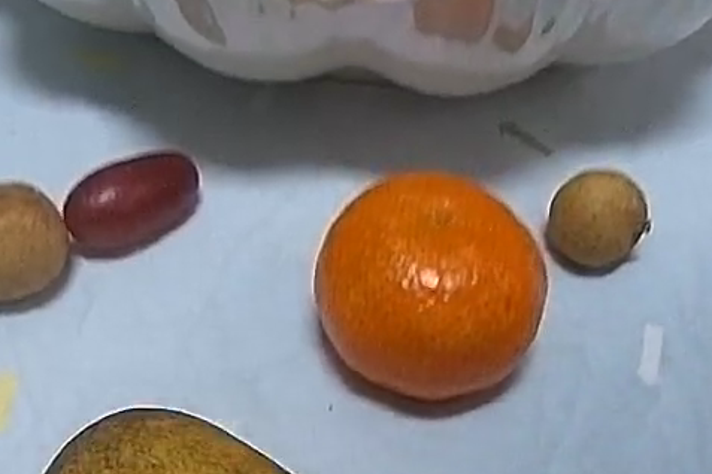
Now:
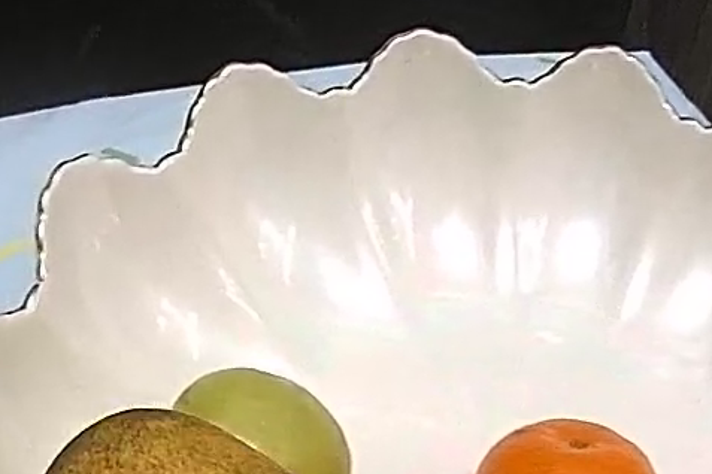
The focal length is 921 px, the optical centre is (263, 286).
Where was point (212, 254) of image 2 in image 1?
out of view
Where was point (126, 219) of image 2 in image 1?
out of view
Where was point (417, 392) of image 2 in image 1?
out of view
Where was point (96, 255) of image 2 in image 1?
out of view
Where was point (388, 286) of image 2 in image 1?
out of view
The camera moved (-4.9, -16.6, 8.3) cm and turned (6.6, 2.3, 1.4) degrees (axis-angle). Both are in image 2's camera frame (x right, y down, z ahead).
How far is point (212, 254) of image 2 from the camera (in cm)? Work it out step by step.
In image 1: out of view, so can't triangulate
Depth ≈ 25.6 cm
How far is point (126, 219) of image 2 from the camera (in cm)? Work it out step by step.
In image 1: out of view, so can't triangulate
Depth ≈ 24.0 cm
